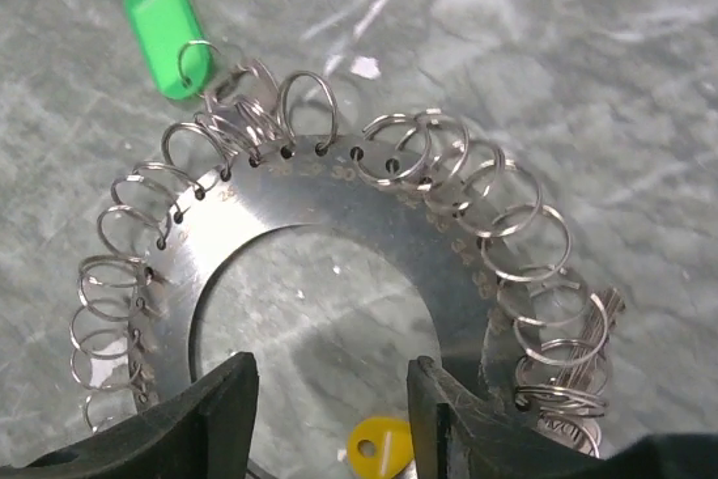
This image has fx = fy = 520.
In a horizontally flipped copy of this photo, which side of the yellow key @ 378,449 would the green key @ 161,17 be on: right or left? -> right
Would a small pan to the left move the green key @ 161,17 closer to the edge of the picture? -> no
